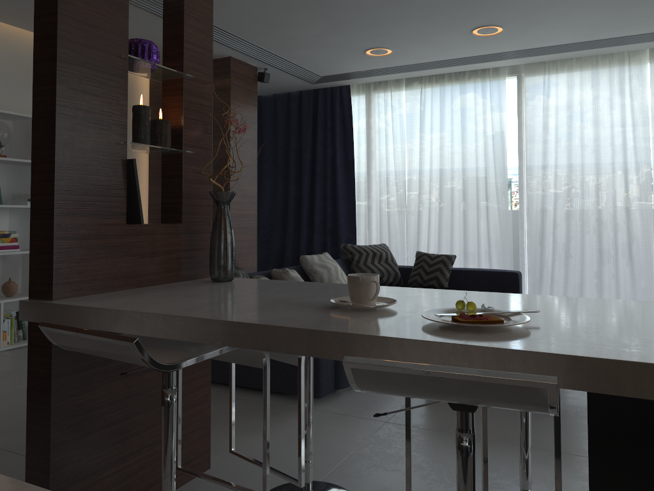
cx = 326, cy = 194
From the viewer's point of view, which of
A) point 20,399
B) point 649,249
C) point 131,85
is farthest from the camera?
point 131,85

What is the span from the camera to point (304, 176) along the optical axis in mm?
6815

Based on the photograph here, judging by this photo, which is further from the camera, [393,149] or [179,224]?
[393,149]

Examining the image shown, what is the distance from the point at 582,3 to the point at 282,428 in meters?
3.55

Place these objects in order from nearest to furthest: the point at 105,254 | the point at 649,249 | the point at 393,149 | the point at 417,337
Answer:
the point at 417,337 → the point at 105,254 → the point at 649,249 → the point at 393,149

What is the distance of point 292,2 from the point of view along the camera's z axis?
4.07m

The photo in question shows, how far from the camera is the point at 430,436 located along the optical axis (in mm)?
2582

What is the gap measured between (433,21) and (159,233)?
10.6 ft

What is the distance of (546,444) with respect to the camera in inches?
98.1

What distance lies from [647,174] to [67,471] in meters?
5.26

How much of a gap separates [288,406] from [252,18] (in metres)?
2.89

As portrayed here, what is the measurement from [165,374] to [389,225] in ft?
16.4

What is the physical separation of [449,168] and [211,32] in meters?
4.25

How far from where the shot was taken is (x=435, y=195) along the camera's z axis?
6.24m

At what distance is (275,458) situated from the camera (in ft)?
7.70

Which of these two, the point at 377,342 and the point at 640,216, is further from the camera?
the point at 640,216

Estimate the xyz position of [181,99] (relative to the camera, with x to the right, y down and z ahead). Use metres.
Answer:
(-0.56, -0.37, 2.16)

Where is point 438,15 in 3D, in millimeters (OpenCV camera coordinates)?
(855, -1381, 4330)

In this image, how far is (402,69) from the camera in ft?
19.4

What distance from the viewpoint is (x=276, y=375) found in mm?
3144

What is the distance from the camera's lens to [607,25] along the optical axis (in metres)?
4.59

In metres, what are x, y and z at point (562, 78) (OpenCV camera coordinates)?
(2.35, -1.16, 5.63)

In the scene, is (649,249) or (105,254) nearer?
(105,254)
